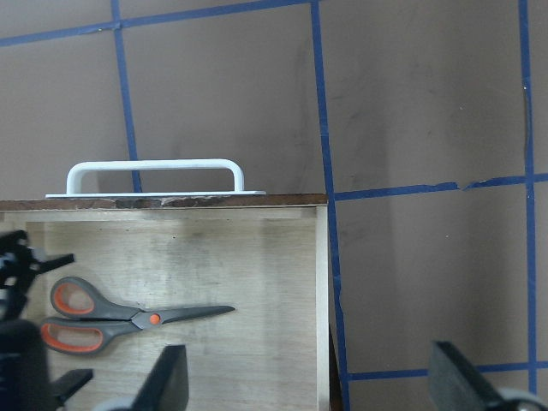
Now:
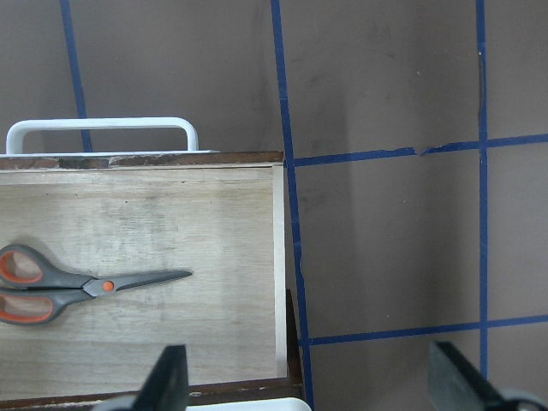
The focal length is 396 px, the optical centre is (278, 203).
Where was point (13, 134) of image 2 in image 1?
[73, 174]
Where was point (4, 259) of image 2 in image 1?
[59, 290]
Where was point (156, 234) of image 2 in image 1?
[201, 269]
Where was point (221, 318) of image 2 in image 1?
[263, 354]
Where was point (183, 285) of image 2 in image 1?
[226, 320]
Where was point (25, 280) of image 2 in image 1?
[78, 311]
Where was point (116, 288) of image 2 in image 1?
[162, 321]
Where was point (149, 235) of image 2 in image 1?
[194, 270]
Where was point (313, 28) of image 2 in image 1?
[354, 66]
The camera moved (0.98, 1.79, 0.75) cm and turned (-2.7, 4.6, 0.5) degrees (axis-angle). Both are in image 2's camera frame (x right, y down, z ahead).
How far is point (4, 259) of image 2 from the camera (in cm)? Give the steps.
In image 1: (59, 290)
Lens distortion: small
Without the rotation = (59, 290) rotated by (2.7, -4.6, -0.5) degrees = (19, 277)
Shift in y = 277 - 259 = 18 px
Pixels from centre = 277 - 203 = 74 px
Depth = (focal length · move down - pixels from centre · move ahead) / shift = (396 · 1.79 - 74 · 0.75) / 18 = (708.84 - 55.5) / 18 = 653.34 / 18 = 36.3 cm
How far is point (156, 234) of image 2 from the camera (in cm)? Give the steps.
In image 1: (201, 269)
Lens distortion: small
Without the rotation = (201, 269) rotated by (2.7, -4.6, -0.5) degrees = (169, 252)
Shift in y = 252 - 234 = 18 px
Pixels from centre = 252 - 203 = 49 px
Depth = (focal length · move down - pixels from centre · move ahead) / shift = (396 · 1.79 - 49 · 0.75) / 18 = (708.84 - 36.75) / 18 = 672.09 / 18 = 37.3 cm
